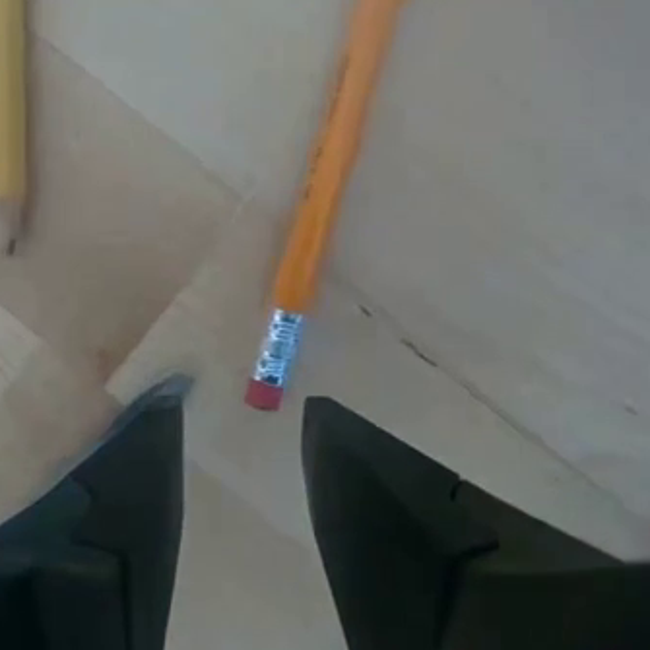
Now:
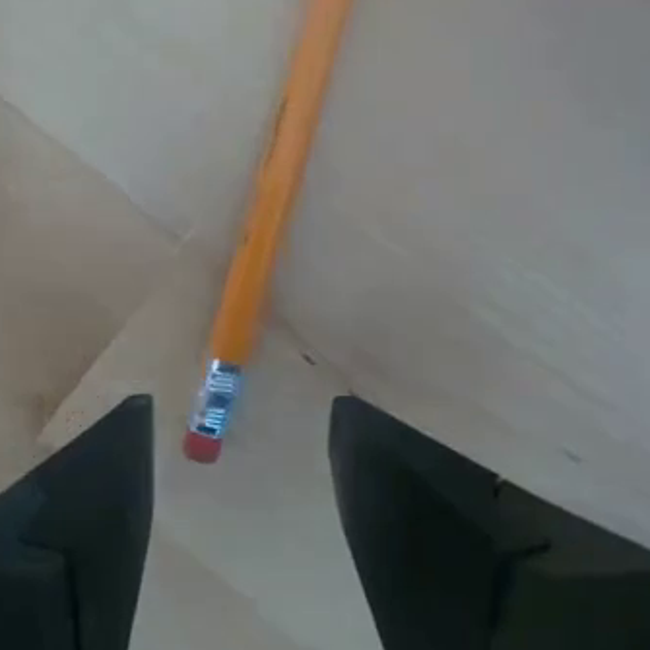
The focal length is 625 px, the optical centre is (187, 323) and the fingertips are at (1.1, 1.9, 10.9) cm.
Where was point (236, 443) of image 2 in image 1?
[296, 391]
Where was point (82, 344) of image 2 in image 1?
[147, 300]
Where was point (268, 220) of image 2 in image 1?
[328, 178]
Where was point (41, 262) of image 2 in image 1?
[108, 220]
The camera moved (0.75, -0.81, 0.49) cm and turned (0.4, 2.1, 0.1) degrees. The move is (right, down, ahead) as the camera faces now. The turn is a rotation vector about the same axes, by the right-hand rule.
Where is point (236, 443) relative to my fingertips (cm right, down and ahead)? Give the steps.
In image 1: (296, 391)
Lens distortion: small
Without the rotation = (296, 391) rotated by (-0.4, -2.1, -0.1) degrees = (273, 395)
Parallax in y = 395 - 443 = -48 px
Pixels from centre = 395 - 323 = 72 px
Depth = (focal length × move down - pixels from centre × move ahead) / parallax = (625 × (-0.81) - 72 × 0.49) / (-48) = (-506.25 - 35.28) / (-48) = -541.53 / (-48) = 11.3 cm
Right of the camera = (x - centre x) × depth / focal length = (236 - 187) × 11.3 / 625 = 0.9 cm
Down from the camera = (y - centre y) × depth / focal length = (443 - 323) × 11.3 / 625 = 2.2 cm
From the fingertips = (right, down, depth) - fingertips = (0.9, 2.2, 11.3) - (1.1, 1.9, 10.9) = (-0.2, 0.3, 0.4) cm
Between the fingers? yes
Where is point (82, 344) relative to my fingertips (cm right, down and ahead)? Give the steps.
In image 1: (147, 300)
Lens distortion: small
Without the rotation = (147, 300) rotated by (-0.4, -2.1, -0.1) degrees = (124, 304)
Parallax in x = 124 - 82 = 42 px
Pixels from centre = 124 - 187 = -63 px
Depth = (focal length × move right - pixels from centre × move ahead) / parallax = (625 × 0.75 - (-63) × 0.49) / 42 = (468.75 - (-30.87)) / 42 = 499.62 / 42 = 11.9 cm
Right of the camera = (x - centre x) × depth / focal length = (82 - 187) × 11.9 / 625 = -2.0 cm
Down from the camera = (y - centre y) × depth / focal length = (344 - 323) × 11.9 / 625 = 0.4 cm
From the fingertips = (right, down, depth) - fingertips = (-2.0, 0.4, 11.9) - (1.1, 1.9, 10.9) = (-3.1, -1.5, 1.0) cm
Between the fingers? maybe
